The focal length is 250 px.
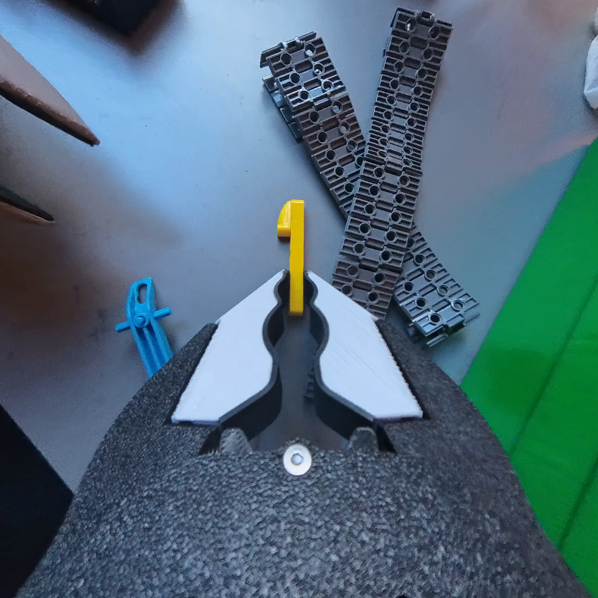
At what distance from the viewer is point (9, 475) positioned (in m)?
0.203

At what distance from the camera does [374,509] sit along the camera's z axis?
0.045m

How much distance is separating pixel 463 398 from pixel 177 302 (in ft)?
0.468

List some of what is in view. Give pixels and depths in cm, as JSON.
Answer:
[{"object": "grey table", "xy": [178, 161], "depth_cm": 15.7}]

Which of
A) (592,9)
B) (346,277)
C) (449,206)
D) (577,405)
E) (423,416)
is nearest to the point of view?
(423,416)

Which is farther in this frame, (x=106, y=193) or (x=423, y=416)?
(x=106, y=193)

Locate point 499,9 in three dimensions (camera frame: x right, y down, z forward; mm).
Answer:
(153, -221, 191)

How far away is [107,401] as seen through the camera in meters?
0.138

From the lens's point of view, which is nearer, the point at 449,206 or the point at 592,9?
the point at 449,206

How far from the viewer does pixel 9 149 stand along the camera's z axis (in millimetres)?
148

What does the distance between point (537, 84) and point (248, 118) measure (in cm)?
21.6

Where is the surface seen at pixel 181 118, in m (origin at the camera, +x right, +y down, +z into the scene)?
(-0.075, -0.115, 0.160)

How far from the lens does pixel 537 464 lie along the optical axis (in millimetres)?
92

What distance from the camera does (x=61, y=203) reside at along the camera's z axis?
148 mm

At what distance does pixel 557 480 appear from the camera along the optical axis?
0.084 metres

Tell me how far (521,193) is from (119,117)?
27.1 centimetres

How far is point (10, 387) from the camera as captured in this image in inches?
5.30

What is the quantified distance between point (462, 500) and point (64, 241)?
206 mm
